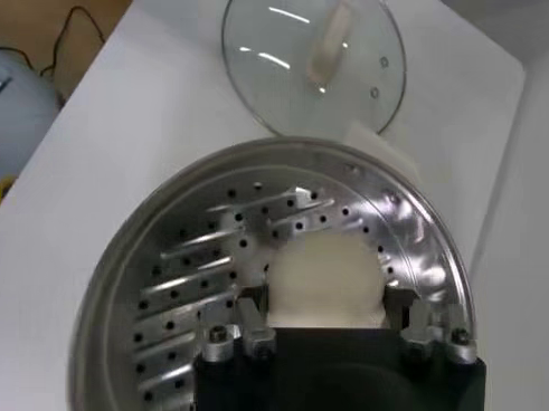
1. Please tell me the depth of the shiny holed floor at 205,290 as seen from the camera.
About 31.2 centimeters.
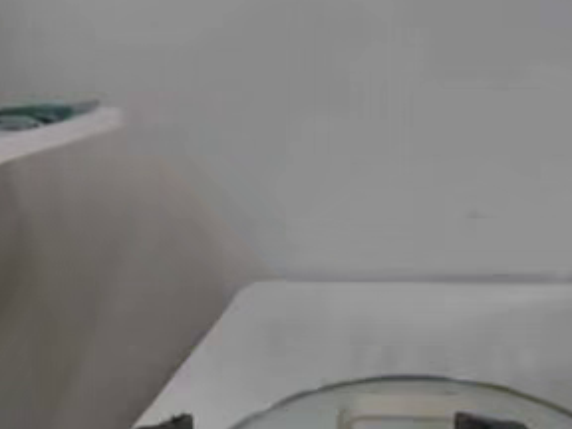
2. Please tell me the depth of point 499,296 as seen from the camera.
About 64.9 centimeters.
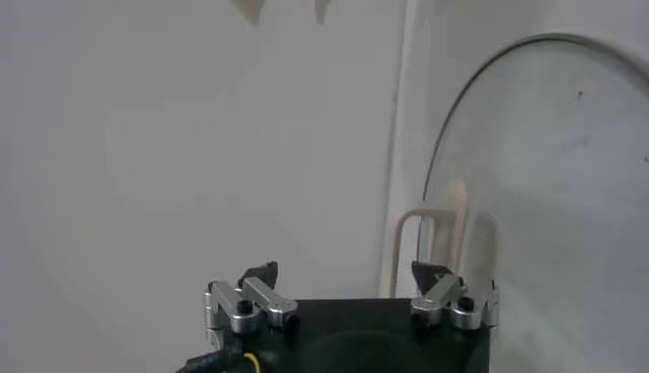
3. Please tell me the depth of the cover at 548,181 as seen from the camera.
About 17.2 centimeters.
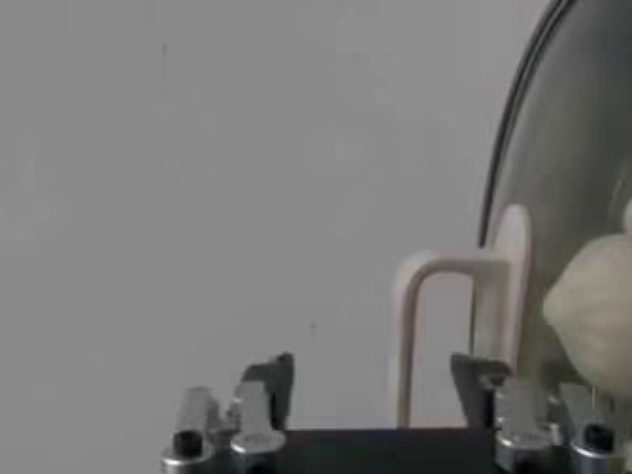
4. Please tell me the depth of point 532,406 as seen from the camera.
About 17.2 centimeters.
